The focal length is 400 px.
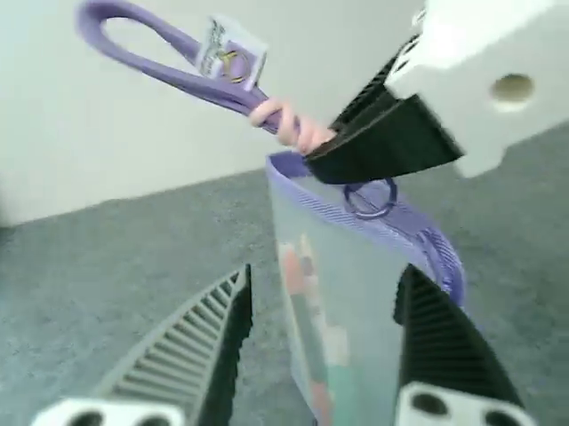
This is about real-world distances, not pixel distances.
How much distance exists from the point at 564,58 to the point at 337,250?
0.393 ft

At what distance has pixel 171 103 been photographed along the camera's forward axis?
52.0cm

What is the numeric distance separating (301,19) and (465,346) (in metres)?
0.503

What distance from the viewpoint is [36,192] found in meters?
0.525

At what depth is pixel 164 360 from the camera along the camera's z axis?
0.088m

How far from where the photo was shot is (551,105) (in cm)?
9.7

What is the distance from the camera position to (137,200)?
22.31 inches

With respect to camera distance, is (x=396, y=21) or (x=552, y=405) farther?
(x=396, y=21)

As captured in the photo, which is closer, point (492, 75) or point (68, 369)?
point (492, 75)

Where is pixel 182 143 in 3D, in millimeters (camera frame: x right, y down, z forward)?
(-139, -96, 554)

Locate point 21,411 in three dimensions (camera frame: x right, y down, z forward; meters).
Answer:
(-0.216, 0.164, 0.329)

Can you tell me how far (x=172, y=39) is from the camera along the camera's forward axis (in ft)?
0.586

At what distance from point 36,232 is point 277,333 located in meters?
0.356

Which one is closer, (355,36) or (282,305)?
(282,305)

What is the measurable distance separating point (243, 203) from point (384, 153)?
0.425 metres

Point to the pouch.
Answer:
[312,311]

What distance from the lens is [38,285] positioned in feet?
1.463

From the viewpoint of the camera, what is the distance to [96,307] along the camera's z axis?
0.415m
